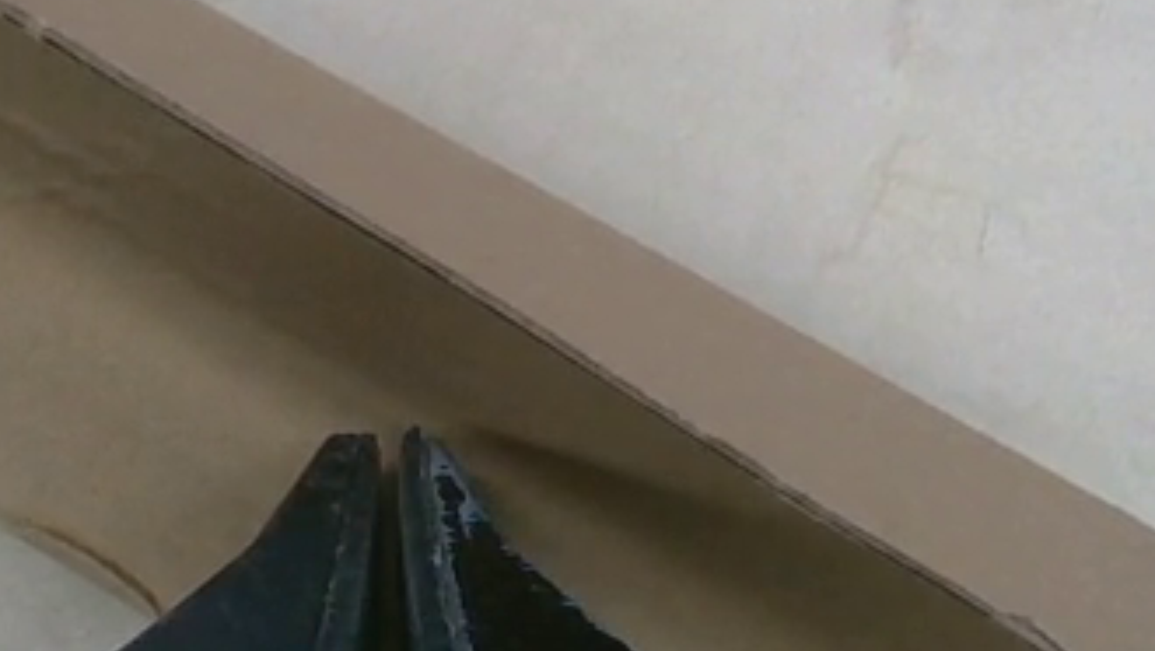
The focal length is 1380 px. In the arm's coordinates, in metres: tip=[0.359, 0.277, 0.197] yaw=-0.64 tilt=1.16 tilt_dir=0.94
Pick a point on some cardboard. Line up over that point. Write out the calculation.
Cardboard: pixel (78, 246)
Where the gripper would land: (413, 591)
Gap right in the image ≈ -0.034 m
Gap up in the image ≈ 0.026 m
Image right, in the arm's axes = (cos(yaw), sin(yaw)) = (cos(-0.64), sin(-0.64)) = (0.802, -0.597)
Image up, in the arm's axes = (-sin(yaw), cos(yaw)) = (0.597, 0.802)
Move = gap right × image right + gap up × image up = -0.034 × (0.802, -0.597) + 0.026 × (0.597, 0.802) = (-0.012, 0.041) m
Target = tip + move = (0.359, 0.277) + (-0.012, 0.041) = (0.347, 0.318) m
Length of the move = √((-0.012)² + 0.041²) = 0.043 m
Already lined up (within 0.02 m)? 0.043 ≥ 0.02, so no
